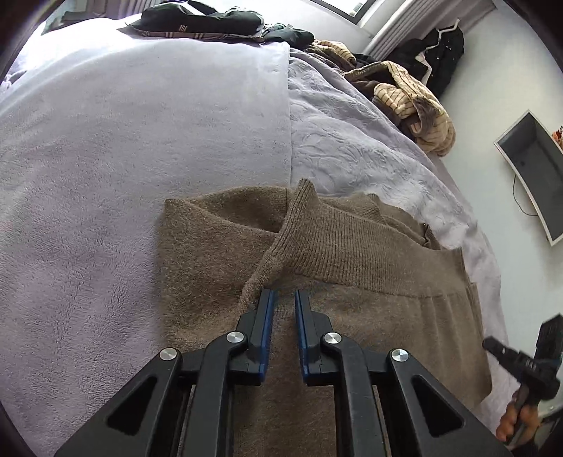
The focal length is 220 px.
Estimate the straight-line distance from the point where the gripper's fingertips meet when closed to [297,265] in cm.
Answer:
2.1

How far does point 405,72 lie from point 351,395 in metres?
0.848

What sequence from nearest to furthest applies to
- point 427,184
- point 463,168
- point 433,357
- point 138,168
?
point 138,168 < point 433,357 < point 427,184 < point 463,168

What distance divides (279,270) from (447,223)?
385 millimetres

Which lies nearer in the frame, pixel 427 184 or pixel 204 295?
pixel 204 295

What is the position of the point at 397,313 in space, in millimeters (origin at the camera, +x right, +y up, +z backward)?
(100, -65, -164)

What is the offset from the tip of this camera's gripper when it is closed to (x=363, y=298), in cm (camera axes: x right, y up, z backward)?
(6.1, -1.0, -2.2)

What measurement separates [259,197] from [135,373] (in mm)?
144

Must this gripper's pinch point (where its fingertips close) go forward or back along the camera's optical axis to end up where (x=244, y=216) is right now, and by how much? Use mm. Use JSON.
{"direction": "forward", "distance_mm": 24}

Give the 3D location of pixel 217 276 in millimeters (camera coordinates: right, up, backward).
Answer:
(-37, -21, -117)

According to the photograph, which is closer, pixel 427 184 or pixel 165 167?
pixel 165 167

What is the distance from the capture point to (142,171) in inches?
4.93

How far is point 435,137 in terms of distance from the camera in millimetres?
458

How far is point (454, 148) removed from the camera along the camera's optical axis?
1106 mm

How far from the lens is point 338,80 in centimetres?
43.7

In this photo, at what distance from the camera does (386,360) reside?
6.7cm

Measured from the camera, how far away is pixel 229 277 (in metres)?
0.120

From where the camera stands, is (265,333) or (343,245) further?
(343,245)

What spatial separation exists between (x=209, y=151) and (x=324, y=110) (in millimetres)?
268

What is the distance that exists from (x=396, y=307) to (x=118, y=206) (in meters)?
0.226

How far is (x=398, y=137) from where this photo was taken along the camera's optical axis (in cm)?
39.7

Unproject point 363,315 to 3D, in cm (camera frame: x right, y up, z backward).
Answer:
(5.9, -5.6, -14.6)

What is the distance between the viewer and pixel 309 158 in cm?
22.5

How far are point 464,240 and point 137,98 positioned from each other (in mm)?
587

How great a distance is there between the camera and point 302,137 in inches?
9.41

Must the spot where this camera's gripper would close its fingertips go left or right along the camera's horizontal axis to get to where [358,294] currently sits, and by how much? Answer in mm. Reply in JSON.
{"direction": "right", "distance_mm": 55}

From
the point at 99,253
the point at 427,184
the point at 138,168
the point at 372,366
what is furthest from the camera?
the point at 427,184
